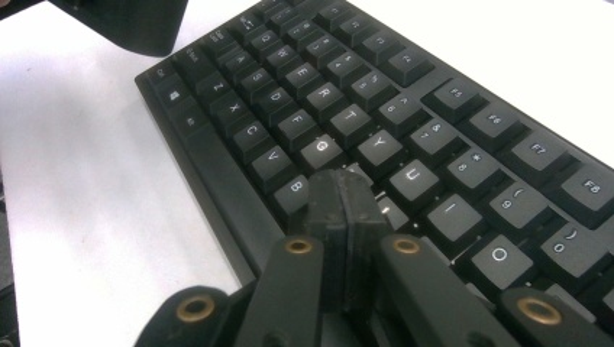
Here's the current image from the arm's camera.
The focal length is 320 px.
* **the spot at pixel (x=451, y=25) depth estimate:** 0.185 meters.
* **depth at the spot at pixel (x=564, y=175):** 0.107 meters.
* **range to the spot at pixel (x=572, y=116):** 0.143 meters.
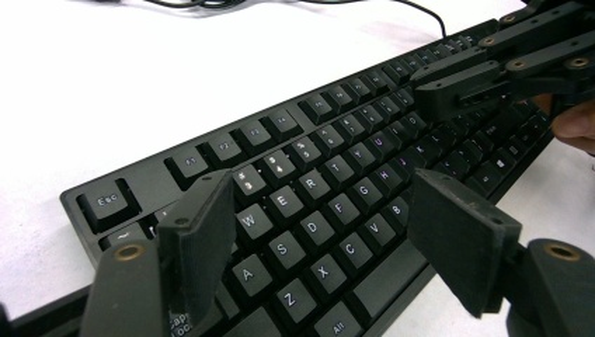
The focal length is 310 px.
* **the spot at pixel (x=338, y=148) depth estimate:** 0.176 meters.
* **depth at the spot at pixel (x=41, y=41):** 0.186 meters.
* **range to the spot at pixel (x=11, y=162):** 0.144 meters.
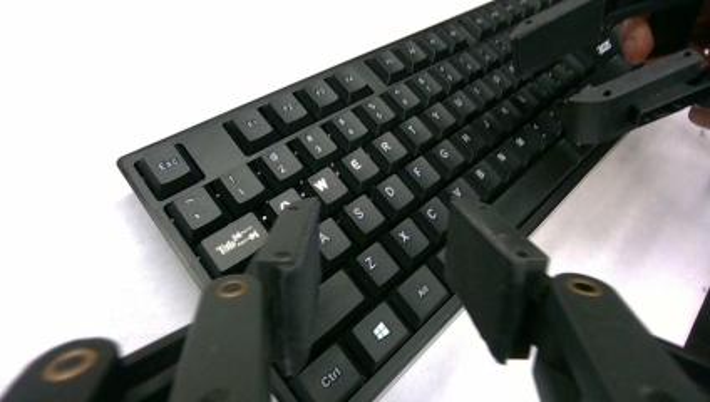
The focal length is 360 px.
* **the spot at pixel (x=707, y=265) depth estimate:** 0.216 meters.
* **depth at the spot at pixel (x=131, y=252):** 0.141 meters.
* **range to the spot at pixel (x=215, y=71):** 0.193 meters.
